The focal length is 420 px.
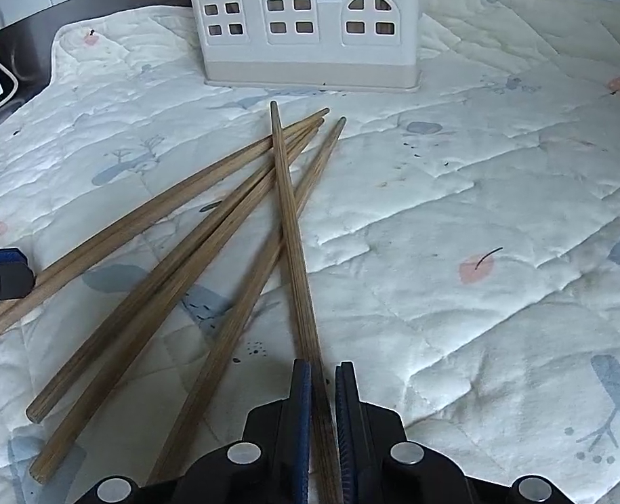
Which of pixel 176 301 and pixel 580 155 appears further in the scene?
pixel 580 155

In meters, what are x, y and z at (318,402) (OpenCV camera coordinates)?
(0.003, 0.048, 0.129)

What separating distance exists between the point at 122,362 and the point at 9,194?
0.215 m

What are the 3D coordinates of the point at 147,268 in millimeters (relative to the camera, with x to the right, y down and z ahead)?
(-76, 7, 184)

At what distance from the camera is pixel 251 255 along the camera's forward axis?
183mm

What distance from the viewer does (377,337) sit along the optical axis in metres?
0.146

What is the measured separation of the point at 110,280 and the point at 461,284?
6.15 inches

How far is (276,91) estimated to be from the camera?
0.322 meters

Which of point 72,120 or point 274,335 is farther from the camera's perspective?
point 72,120

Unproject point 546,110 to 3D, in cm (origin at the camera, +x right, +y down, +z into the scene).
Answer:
(18.5, -11.4, 27.8)

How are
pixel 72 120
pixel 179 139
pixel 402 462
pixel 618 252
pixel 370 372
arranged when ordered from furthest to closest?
pixel 72 120
pixel 179 139
pixel 618 252
pixel 370 372
pixel 402 462

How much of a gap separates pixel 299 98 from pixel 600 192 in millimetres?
224

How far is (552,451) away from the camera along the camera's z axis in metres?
0.105

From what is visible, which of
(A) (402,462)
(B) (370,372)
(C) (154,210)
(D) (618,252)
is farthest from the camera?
(C) (154,210)

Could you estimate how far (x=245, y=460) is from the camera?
7.3cm

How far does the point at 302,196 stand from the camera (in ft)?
0.687

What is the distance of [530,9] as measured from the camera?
30.3 cm

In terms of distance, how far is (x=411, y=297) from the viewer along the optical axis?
0.518ft

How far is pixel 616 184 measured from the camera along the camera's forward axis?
0.661 ft

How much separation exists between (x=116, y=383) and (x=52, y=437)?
34mm

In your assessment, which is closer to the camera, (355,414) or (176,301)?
(355,414)

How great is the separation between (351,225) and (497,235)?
69 millimetres

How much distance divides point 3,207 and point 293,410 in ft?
0.917
